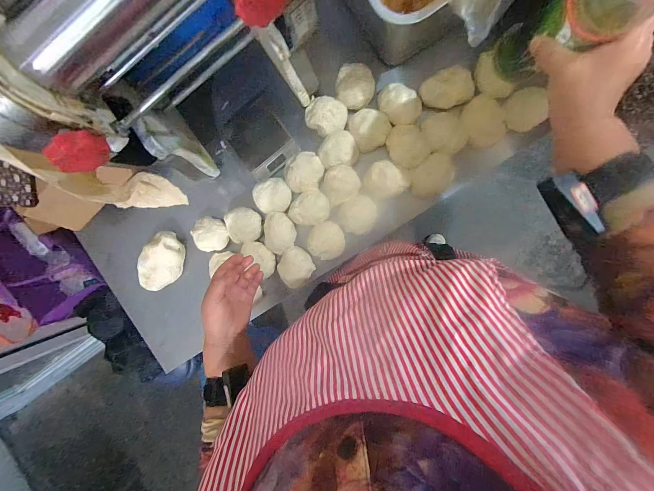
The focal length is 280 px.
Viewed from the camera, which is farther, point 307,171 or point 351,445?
point 307,171

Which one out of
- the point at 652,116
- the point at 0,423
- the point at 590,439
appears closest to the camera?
the point at 590,439

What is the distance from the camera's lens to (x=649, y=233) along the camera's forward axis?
10.08 inches

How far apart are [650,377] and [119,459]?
2238mm

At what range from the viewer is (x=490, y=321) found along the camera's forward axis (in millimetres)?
195

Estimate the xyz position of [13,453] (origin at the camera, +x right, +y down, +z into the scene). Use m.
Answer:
(-1.649, 1.089, 1.466)

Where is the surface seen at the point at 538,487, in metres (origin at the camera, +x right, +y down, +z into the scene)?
(0.098, 0.111, 0.128)

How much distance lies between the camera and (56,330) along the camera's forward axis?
2.893 feet

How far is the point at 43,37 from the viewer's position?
0.738 ft

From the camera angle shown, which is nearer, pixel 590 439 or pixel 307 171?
pixel 590 439

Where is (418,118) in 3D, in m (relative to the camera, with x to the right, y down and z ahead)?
(0.159, -0.222, 0.483)

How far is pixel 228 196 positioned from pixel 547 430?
1.813 ft

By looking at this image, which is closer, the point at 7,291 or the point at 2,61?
the point at 2,61

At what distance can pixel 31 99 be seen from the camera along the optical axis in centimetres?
22.4

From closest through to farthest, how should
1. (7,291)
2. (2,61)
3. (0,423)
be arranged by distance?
(2,61) < (7,291) < (0,423)

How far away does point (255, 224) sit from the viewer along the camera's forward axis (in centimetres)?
52.5

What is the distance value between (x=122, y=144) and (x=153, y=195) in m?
0.147

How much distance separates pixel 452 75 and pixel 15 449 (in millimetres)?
2514

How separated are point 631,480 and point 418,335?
11.8cm

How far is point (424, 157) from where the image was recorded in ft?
1.566

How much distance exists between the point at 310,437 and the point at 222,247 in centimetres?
42.7

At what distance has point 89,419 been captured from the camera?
1574 millimetres

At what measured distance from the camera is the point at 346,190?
0.499 metres
